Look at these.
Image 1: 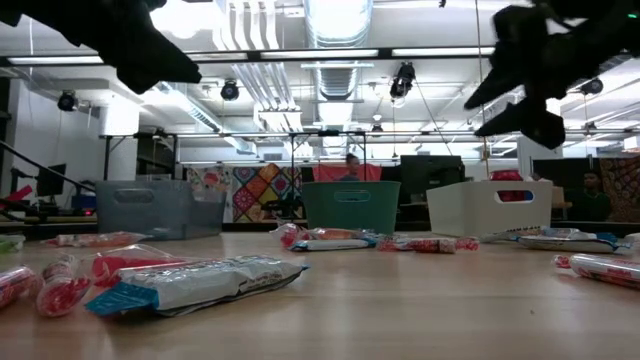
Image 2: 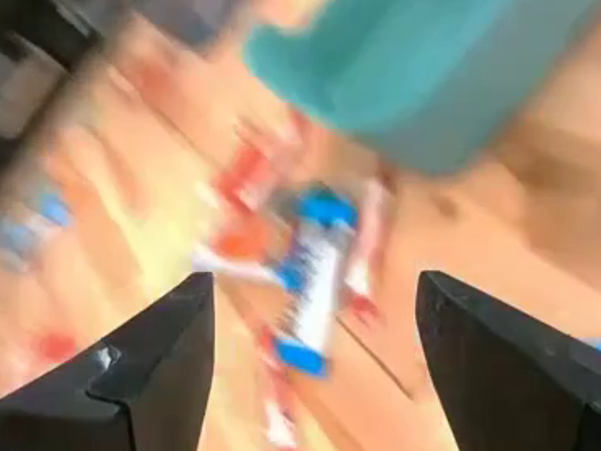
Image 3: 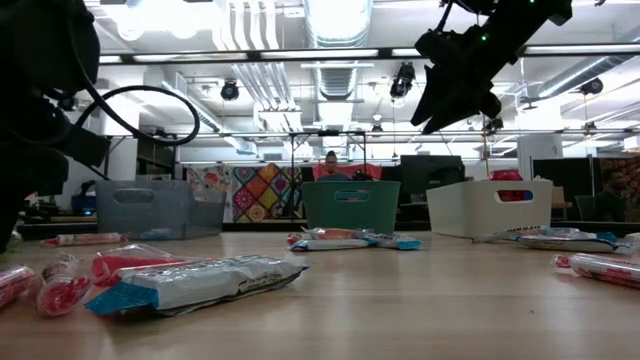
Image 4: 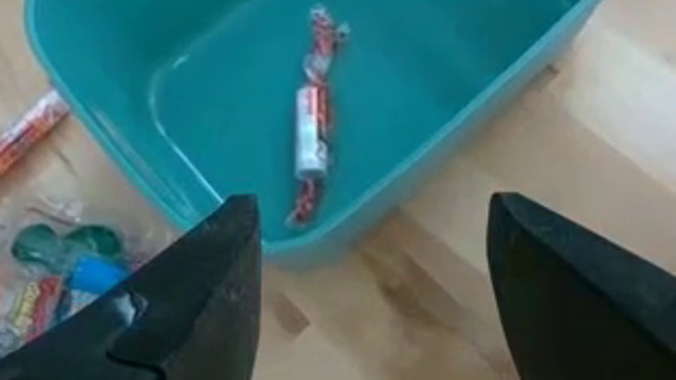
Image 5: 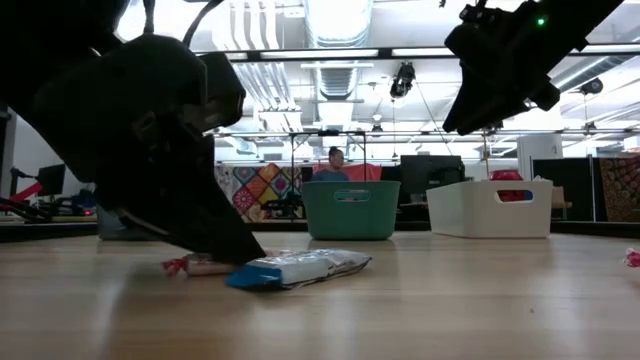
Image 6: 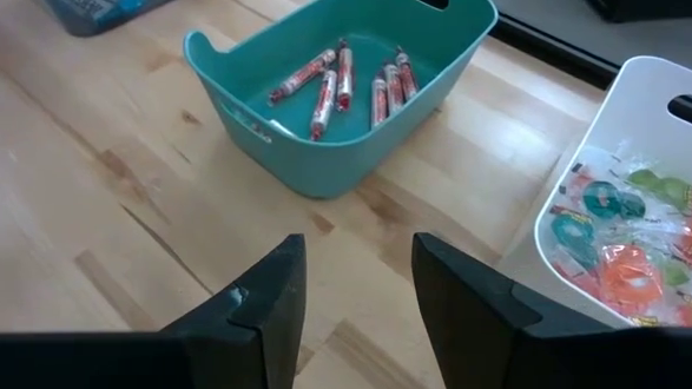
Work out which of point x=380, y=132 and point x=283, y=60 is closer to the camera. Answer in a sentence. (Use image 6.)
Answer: Point x=380, y=132 is the nearer one.
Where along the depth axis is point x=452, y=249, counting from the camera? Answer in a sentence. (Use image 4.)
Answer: It's 0.270 m away.
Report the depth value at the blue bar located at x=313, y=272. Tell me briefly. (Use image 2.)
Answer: Maybe 0.273 m.
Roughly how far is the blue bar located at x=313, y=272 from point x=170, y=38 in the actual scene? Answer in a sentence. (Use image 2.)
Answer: My estimate is 0.271 m.
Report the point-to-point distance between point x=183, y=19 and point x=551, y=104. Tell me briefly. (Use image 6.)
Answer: Approximately 0.360 m.
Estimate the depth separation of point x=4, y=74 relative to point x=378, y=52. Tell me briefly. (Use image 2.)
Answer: Estimated 0.296 m.
